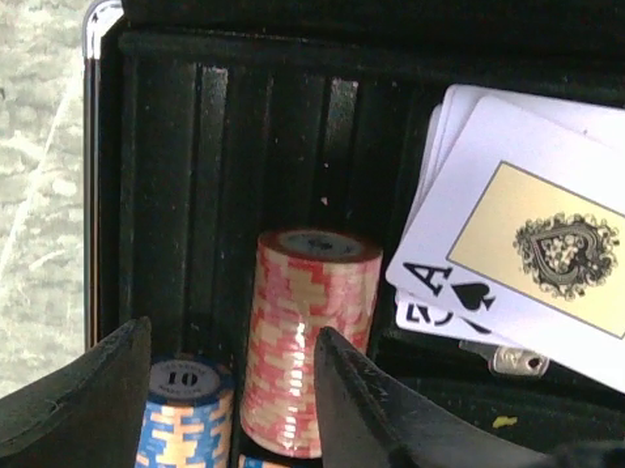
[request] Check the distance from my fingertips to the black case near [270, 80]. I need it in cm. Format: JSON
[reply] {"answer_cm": 8.0}
